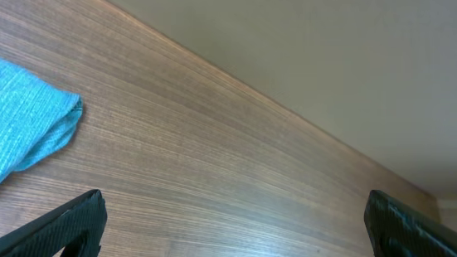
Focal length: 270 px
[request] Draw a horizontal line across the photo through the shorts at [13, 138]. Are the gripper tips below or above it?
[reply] In the photo, the gripper tips are below the shorts at [13, 138].
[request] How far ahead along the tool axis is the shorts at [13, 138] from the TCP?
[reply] The axial distance from the jaws to the shorts at [13, 138] is 13.0 cm.
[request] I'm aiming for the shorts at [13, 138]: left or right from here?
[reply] The shorts at [13, 138] is positioned to the gripper's left.
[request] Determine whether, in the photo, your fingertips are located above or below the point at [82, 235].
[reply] The fingertips appear above the point at [82, 235] in the photo.
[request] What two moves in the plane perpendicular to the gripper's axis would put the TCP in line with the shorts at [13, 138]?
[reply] To center the shorts at [13, 138] on the tool axis, the gripper moves 20.0 cm to the left and 5.6 cm down.
